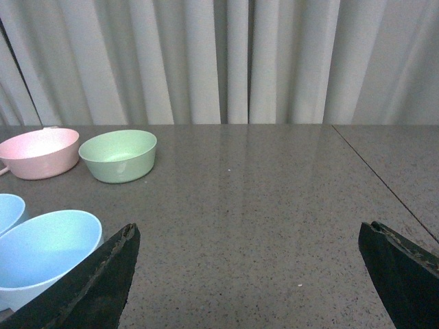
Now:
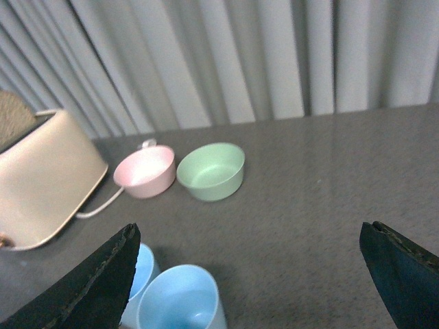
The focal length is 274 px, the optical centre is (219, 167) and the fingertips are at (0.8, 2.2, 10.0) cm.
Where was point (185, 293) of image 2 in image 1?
[62, 253]
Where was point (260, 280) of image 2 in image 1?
[159, 251]
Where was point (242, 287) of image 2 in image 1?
[137, 257]
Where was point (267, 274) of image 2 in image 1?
[167, 245]
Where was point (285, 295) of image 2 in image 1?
[184, 263]
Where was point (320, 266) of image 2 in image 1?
[223, 236]
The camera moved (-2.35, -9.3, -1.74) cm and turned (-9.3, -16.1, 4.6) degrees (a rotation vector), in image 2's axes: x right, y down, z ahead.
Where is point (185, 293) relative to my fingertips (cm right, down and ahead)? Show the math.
Match in image 1: (62, 253)
Lens distortion: small
Corrected for the turn = (62, 253) rotated by (9.3, 16.1, -4.6) degrees = (160, 207)
Parallax in y = 207 - 293 = -86 px
Pixels from centre = 207 - 167 = 40 px
Depth = (focal length · move down - pixels from centre · move ahead) / parallax = (274 · (-9.3) - 40 · (-1.74)) / (-86) = (-2548.2 - (-69.6)) / (-86) = -2478.6 / (-86) = 28.8 cm
Right of the camera ≈ -3.6 cm
Down from the camera ≈ 13.4 cm
Offset = (right, down, depth) - fingertips = (-3.6, 13.4, 28.8) - (0.8, 2.2, 10.0) = (-4.4, 11.2, 18.8) cm
Would closing now pinch that exact spot? no
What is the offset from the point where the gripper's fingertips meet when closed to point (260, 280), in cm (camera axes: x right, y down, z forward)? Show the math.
Match in image 1: (159, 251)
Lens distortion: small
Corrected for the turn = (159, 251) rotated by (9.3, 16.1, -4.6) degrees = (243, 204)
Parallax in y = 204 - 280 = -76 px
Pixels from centre = 204 - 167 = 37 px
Depth = (focal length · move down - pixels from centre · move ahead) / parallax = (274 · (-9.3) - 37 · (-1.74)) / (-76) = (-2548.2 - (-64.38)) / (-76) = -2483.82 / (-76) = 32.7 cm
Right of the camera = (x - centre x) · depth / focal length = (260 - 219) · 32.7 / 274 = 4.9 cm
Down from the camera = (y - centre y) · depth / focal length = (280 - 167) · 32.7 / 274 = 13.5 cm
Offset = (right, down, depth) - fingertips = (4.9, 13.5, 32.7) - (0.8, 2.2, 10.0) = (4.1, 11.3, 22.7) cm
Would closing now pinch that exact spot? no
